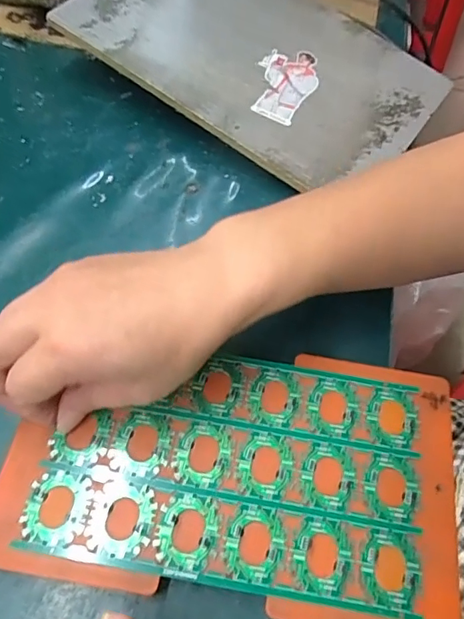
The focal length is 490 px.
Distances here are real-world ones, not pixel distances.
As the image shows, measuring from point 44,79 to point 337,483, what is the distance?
1.346 ft

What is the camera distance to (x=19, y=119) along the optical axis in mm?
416

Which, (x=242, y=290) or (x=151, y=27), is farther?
(x=151, y=27)

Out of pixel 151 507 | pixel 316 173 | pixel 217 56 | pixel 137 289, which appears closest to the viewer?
pixel 137 289

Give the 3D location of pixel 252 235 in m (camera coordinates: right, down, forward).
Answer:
(0.011, -0.038, 0.252)

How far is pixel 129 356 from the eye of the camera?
220mm

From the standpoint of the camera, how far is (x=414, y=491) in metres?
0.260

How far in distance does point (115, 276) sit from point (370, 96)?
30.7 centimetres

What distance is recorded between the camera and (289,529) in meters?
0.249

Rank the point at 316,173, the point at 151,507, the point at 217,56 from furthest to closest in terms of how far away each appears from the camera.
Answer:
the point at 217,56 → the point at 316,173 → the point at 151,507

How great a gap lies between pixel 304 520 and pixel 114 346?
133 millimetres

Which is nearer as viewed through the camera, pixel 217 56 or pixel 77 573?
pixel 77 573

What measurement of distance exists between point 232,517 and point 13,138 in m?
0.339

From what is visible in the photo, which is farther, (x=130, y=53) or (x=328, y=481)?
(x=130, y=53)

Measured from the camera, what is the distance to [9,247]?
34.8 cm

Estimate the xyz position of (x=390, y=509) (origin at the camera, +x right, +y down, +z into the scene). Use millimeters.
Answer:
(83, 105, 255)

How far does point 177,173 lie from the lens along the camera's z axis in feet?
1.282

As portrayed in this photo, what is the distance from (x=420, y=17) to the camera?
1711 mm

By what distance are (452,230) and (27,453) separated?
26.3 centimetres

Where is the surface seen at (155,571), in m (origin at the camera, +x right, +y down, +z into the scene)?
(-0.037, 0.127, 0.238)

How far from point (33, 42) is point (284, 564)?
1.591ft

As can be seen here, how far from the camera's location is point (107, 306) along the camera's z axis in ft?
0.719

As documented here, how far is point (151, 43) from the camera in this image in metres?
0.413
